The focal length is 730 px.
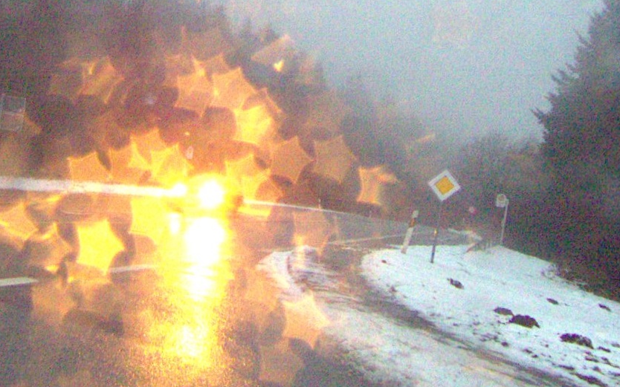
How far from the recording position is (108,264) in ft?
33.9

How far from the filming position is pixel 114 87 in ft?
182

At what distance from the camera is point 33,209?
17128 millimetres

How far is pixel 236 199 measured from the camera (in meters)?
27.6

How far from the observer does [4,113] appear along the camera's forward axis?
85.4 feet

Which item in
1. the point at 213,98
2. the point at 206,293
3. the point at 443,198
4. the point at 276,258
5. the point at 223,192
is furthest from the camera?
the point at 213,98

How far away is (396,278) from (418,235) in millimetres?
5986

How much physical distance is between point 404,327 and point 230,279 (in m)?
3.22

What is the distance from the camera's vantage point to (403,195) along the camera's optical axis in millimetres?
18877

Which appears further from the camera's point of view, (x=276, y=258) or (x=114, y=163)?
(x=114, y=163)

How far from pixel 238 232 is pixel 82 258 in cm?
978

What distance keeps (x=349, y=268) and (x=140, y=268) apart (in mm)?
4482

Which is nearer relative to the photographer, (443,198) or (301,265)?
(301,265)

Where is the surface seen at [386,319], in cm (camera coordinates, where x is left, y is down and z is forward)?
(-84, 140, 888)

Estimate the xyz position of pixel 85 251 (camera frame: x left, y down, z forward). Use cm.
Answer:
(354, 89, 1122)

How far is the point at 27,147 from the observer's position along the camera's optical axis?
4269 centimetres

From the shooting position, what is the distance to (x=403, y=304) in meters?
10.7

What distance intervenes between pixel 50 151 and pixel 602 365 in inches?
1715

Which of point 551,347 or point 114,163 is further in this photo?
point 114,163

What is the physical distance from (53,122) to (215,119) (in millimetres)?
19459

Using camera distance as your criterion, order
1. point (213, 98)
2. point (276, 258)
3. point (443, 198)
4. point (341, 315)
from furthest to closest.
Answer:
point (213, 98)
point (443, 198)
point (276, 258)
point (341, 315)

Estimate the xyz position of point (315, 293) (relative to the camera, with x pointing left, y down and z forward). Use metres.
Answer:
(-0.04, 1.31, 10.33)

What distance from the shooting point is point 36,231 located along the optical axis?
42.2 feet
